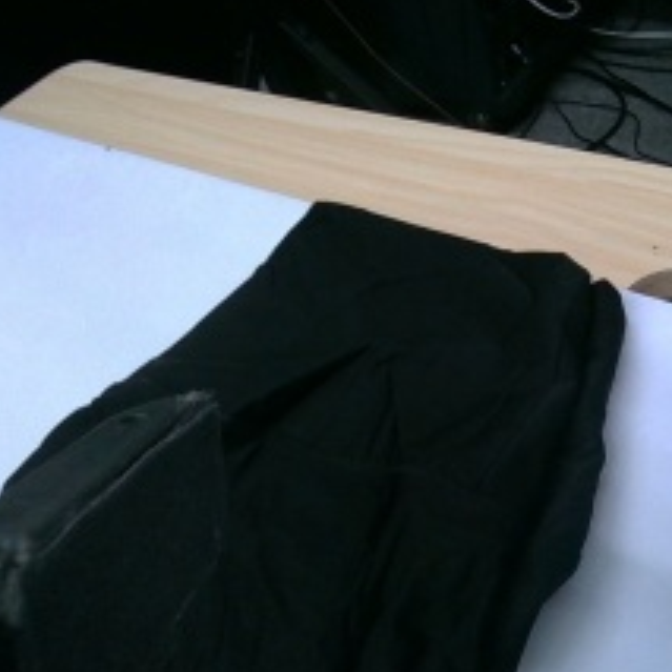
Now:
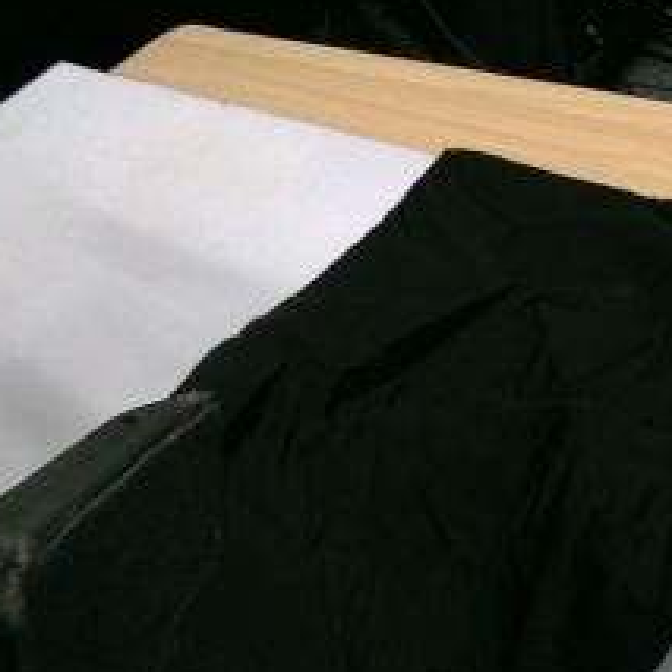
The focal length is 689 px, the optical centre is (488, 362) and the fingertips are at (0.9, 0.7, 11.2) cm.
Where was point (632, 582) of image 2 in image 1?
[452, 653]
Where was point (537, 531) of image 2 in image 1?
[366, 604]
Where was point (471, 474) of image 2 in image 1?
[315, 542]
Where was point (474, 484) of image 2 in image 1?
[317, 552]
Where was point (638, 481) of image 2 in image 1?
[462, 550]
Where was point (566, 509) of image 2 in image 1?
[390, 582]
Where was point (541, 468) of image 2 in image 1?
[376, 537]
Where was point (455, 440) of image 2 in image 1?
[303, 506]
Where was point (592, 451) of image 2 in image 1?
[419, 520]
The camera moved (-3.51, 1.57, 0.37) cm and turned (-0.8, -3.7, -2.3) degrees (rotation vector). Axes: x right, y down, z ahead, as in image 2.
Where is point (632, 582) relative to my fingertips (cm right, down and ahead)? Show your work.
Same point in image 1: (452, 653)
Lens distortion: small
Without the rotation = (452, 653) rotated by (0.8, 3.7, 2.3) degrees = (485, 640)
Shift in x = 485 − 632 = -147 px
Pixels from centre = 485 − 488 = -3 px
Depth = (focal length × move right − pixels from centre × move ahead) ÷ shift = (689 × (-3.51) − (-3) × 0.37) ÷ (-147) = (-2418.39 − (-1.11)) ÷ (-147) = -2417.28 ÷ (-147) = 16.4 cm
Right of the camera = (x − centre x) × depth ÷ focal length = (632 − 488) × 16.4 ÷ 689 = 3.4 cm
Down from the camera = (y − centre y) × depth ÷ focal length = (582 − 362) × 16.4 ÷ 689 = 5.2 cm
Offset = (right, down, depth) − fingertips = (3.4, 5.2, 16.4) − (0.9, 0.7, 11.2) = (2.5, 4.5, 5.2) cm
Between the fingers? no
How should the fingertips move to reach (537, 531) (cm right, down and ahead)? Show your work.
Same point in image 1: (366, 604)
Lens distortion: small
Without the rotation = (366, 604) rotated by (0.8, 3.7, 2.3) degrees = (403, 587)
Shift in x = 403 − 537 = -134 px
Pixels from centre = 403 − 488 = -85 px
Depth = (focal length × move right − pixels from centre × move ahead) ÷ shift = (689 × (-3.51) − (-85) × 0.37) ÷ (-134) = (-2418.39 − (-31.45)) ÷ (-134) = -2386.94 ÷ (-134) = 17.8 cm
Right of the camera = (x − centre x) × depth ÷ focal length = (537 − 488) × 17.8 ÷ 689 = 1.3 cm
Down from the camera = (y − centre y) × depth ÷ focal length = (531 − 362) × 17.8 ÷ 689 = 4.4 cm
Offset = (right, down, depth) − fingertips = (1.3, 4.4, 17.8) − (0.9, 0.7, 11.2) = (0.4, 3.7, 6.6) cm
Between the fingers? no
